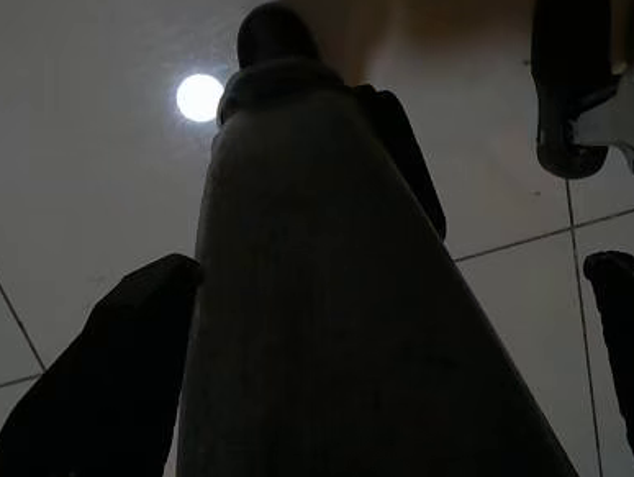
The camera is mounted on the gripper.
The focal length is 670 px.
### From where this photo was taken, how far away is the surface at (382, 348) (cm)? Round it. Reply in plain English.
That's 12 cm.

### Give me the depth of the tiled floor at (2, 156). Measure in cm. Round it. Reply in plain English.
Depth: 60 cm.

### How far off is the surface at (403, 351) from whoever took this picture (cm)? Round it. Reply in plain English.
Somewhere near 12 cm.

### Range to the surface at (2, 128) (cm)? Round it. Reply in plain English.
It's roughly 59 cm from the lens.

